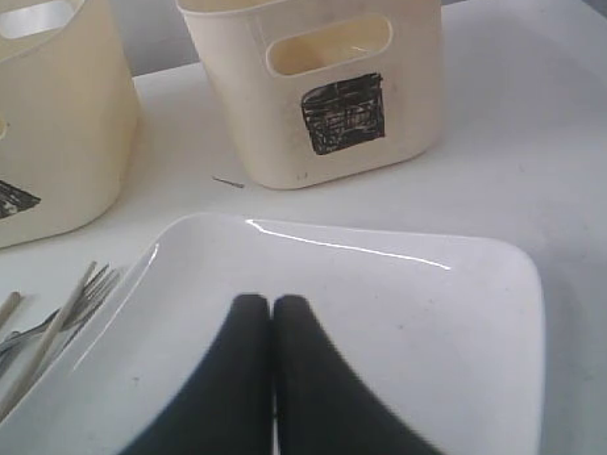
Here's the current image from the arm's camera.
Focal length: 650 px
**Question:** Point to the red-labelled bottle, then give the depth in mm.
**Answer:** This image doesn't seem to have a red-labelled bottle in it.

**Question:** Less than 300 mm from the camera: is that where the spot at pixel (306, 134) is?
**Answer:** no

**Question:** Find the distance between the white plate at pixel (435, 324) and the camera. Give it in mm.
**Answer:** 306 mm

